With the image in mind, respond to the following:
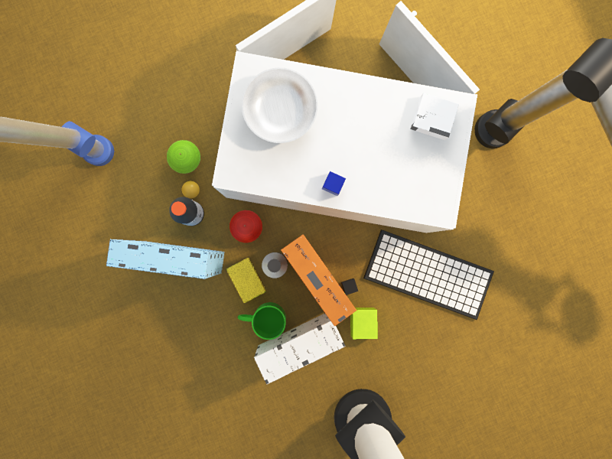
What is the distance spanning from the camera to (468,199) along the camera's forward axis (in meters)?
1.463

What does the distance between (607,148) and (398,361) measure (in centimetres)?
76.1

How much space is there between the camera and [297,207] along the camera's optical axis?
136.5 cm

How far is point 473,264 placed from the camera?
1444 mm

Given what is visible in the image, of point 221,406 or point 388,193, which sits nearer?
point 388,193

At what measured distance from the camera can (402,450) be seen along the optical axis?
1436mm

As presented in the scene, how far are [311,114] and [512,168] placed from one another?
23.13 inches

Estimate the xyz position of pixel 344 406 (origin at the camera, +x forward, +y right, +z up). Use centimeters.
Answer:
(140.1, 9.4, -42.9)

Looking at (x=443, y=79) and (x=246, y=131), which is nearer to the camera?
(x=246, y=131)

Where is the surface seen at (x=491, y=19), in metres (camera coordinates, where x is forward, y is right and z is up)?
(1.482, 0.475, 0.538)

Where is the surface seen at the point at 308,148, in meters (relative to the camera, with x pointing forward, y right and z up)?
(1.217, 0.006, 0.170)

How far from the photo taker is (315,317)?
1439 millimetres

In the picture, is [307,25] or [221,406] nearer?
[307,25]

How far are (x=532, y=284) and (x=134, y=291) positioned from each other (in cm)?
99.7

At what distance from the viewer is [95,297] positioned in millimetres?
1428

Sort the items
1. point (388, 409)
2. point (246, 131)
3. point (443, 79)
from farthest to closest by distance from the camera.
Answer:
point (388, 409) > point (443, 79) > point (246, 131)

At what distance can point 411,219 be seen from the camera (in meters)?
1.218

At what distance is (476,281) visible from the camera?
1.439m

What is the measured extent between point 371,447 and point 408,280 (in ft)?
1.474

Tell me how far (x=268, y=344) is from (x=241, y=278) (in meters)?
0.174

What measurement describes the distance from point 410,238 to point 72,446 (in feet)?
3.204

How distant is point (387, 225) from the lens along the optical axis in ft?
4.691

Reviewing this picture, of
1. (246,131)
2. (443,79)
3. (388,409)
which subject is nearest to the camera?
(246,131)
